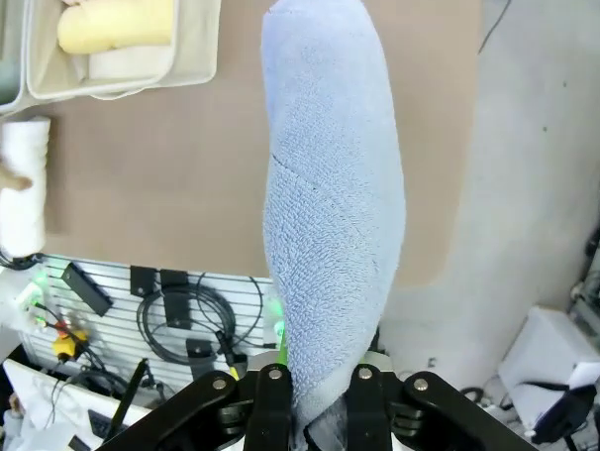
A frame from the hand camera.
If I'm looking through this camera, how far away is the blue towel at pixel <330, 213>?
12.4cm
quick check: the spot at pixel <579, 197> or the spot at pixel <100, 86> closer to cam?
The spot at pixel <100, 86>
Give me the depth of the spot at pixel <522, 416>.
139.3cm
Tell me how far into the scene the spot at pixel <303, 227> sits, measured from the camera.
12.4cm
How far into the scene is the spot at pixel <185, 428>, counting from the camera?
8.5cm
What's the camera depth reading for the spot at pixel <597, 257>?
139.1cm
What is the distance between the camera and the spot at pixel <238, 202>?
52.6cm
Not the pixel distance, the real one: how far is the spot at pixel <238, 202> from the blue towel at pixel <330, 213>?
41.6cm
